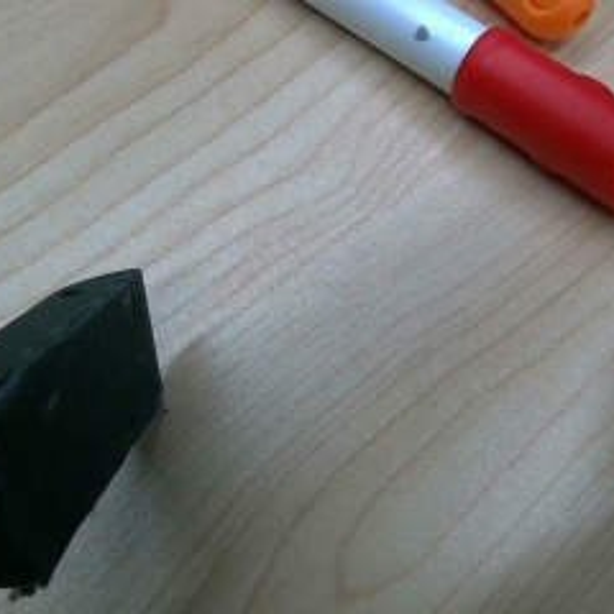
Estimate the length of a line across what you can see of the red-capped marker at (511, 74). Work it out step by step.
Real span ≈ 1.6 cm
Endpoints: (481, 120), (531, 46)
Span in the image = √((531 - 481)² + (120 - 46)²) = 89 px
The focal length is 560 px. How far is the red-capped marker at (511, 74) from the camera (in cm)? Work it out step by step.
Depth = focal length · real span / span in the image = 560 · 1.6 / 89 = 10.1 cm
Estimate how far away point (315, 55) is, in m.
0.12
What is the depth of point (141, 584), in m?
0.08
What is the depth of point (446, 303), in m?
0.10
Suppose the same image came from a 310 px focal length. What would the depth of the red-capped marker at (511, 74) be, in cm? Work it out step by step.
Depth = focal length · real span / span in the image = 310 · 1.6 / 89 = 5.6 cm
